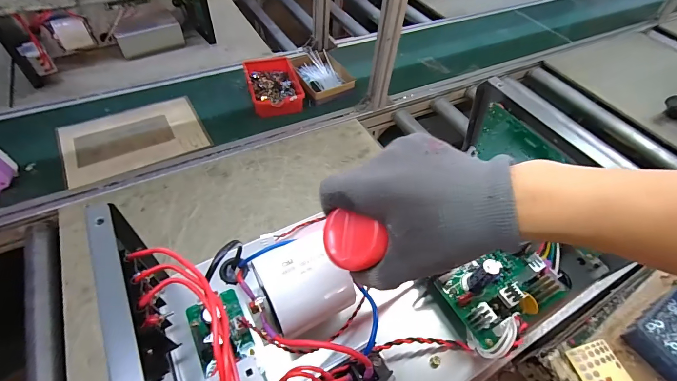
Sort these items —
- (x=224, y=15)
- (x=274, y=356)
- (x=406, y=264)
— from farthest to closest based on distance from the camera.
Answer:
(x=224, y=15) → (x=274, y=356) → (x=406, y=264)

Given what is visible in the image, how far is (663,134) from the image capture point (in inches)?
40.67

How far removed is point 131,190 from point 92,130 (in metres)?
0.243

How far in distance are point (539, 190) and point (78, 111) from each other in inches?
41.12

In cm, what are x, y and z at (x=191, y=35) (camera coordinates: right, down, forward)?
(-50.5, -53.2, 114.4)

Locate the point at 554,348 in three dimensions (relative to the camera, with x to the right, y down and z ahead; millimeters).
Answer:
(361, 264, 556)

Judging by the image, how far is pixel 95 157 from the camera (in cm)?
76.5

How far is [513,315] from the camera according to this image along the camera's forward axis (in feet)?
1.025

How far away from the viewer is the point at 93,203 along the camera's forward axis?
0.682 m

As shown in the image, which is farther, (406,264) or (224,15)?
(224,15)

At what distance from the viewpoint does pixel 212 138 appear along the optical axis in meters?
0.834

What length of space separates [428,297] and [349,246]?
188 mm

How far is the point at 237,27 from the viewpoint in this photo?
110.1 cm

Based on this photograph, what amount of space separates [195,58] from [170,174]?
1.678ft

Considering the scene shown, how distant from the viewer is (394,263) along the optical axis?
203 millimetres

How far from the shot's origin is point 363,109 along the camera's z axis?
0.934 metres

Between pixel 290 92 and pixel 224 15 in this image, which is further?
pixel 224 15

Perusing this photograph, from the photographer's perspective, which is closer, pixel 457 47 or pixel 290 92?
pixel 290 92

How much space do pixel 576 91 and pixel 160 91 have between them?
4.193ft

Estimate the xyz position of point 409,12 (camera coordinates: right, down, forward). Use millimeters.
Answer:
(299, -743, 1389)

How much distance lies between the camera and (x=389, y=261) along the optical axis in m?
0.204

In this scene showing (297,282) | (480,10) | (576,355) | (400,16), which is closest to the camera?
(297,282)

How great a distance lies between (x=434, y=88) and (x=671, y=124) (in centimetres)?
73.7
